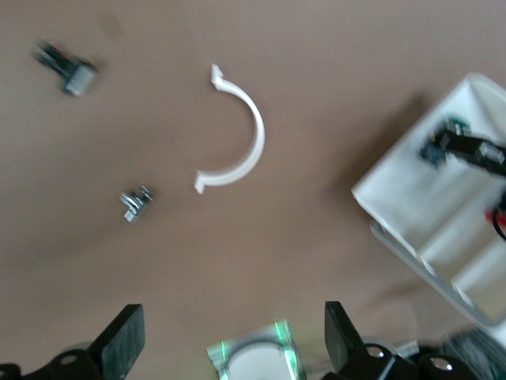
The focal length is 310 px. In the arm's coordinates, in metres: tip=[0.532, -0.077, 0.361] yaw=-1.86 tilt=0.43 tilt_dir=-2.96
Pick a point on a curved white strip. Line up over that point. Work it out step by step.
Curved white strip: pixel (220, 177)
Going straight down, the gripper lands at: (200, 131)
Error right in the picture ≈ 0.023 m
Error up in the picture ≈ -0.074 m
Picture right, in the arm's axes = (cos(yaw), sin(yaw)) = (cos(-1.86), sin(-1.86)) = (-0.285, -0.958)
Picture up, in the arm's axes = (-sin(yaw), cos(yaw)) = (0.958, -0.285)
Move = error right · picture right + error up · picture up = 0.023 · (-0.285, -0.958) + (-0.074) · (0.958, -0.285) = (-0.077, -0.001) m
Target = tip + move = (0.532, -0.077) + (-0.077, -0.001) = (0.455, -0.078) m
Length of the move = √((-0.077)² + (-0.001)²) = 0.077 m
Lined up already (within 0.02 m)? 0.077 ≥ 0.02, so no
